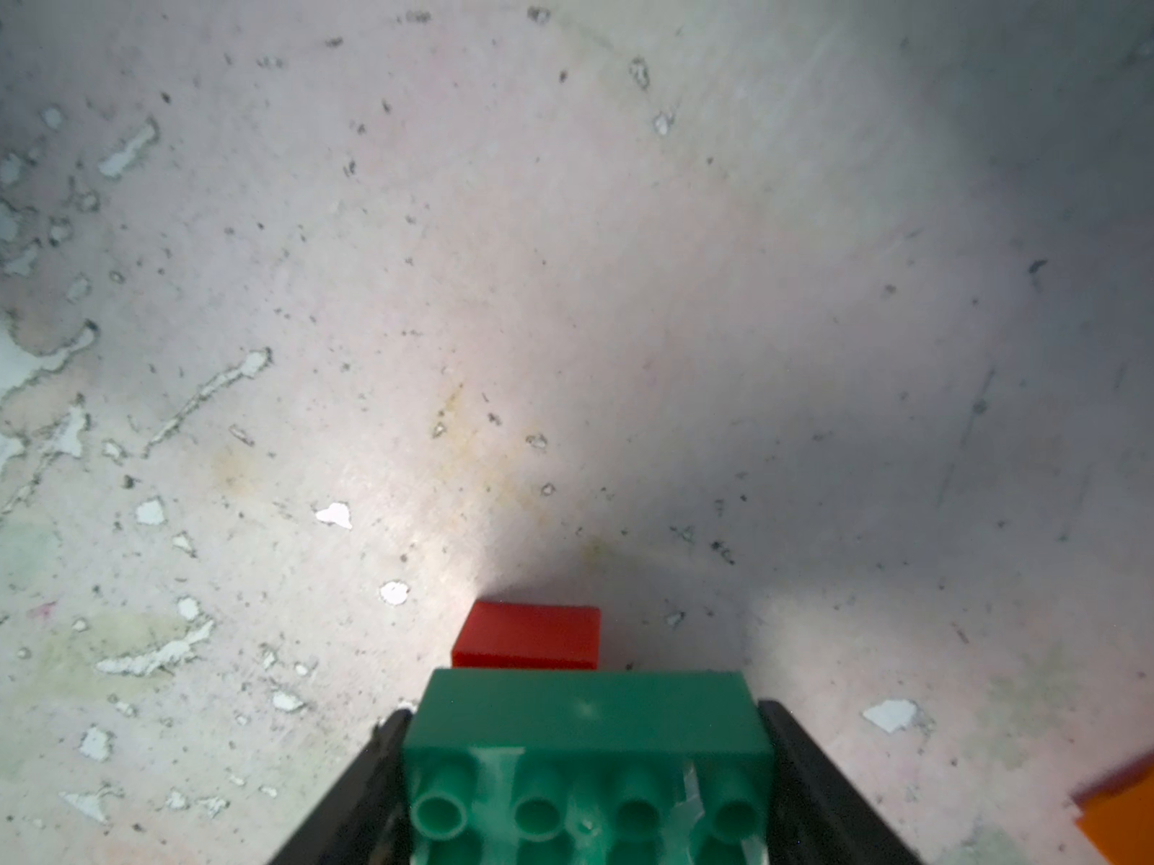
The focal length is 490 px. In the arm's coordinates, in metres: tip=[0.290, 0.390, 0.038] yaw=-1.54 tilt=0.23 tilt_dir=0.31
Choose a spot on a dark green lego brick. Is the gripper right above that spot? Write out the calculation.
Dark green lego brick: at (565, 767)
Where the gripper would land: (576, 722)
Offset right in the picture: about -0.001 m
Offset up in the picture: about 0.008 m (as if seen from straight overhead; perspective puts the point's pixel below the landing spot)
Picture right, in the arm's axes = (cos(yaw), sin(yaw)) = (cos(-1.54), sin(-1.54)) = (0.031, -1.000)
Picture up, in the arm's axes = (-sin(yaw), cos(yaw)) = (1.000, 0.031)
Move = offset right * picture right + offset up * picture up = -0.001 * (0.031, -1.000) + 0.008 * (1.000, 0.031) = (0.008, 0.001) m
Target = tip + move = (0.290, 0.390) + (0.008, 0.001) = (0.298, 0.391) m
Distance to move = sqrt(0.008^2 + 0.001^2) = 0.008 m
Lined up (within 0.02 m)? 0.008 < 0.02, so yes
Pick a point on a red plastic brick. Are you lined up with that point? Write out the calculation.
Red plastic brick: at (512, 635)
Where the gripper would land: (576, 722)
Offset right in the picture: about -0.016 m
Offset up in the picture: about 0.006 m
Picture right, in the arm's axes = (cos(yaw), sin(yaw)) = (cos(-1.54), sin(-1.54)) = (0.031, -1.000)
Picture up, in the arm's axes = (-sin(yaw), cos(yaw)) = (1.000, 0.031)
Move = offset right * picture right + offset up * picture up = -0.016 * (0.031, -1.000) + 0.006 * (1.000, 0.031) = (0.006, 0.016) m
Target = tip + move = (0.290, 0.390) + (0.006, 0.016) = (0.296, 0.406) m
Distance to move = sqrt(0.006^2 + 0.016^2) = 0.017 m
Lined up (within 0.02 m)? 0.017 < 0.02, so yes
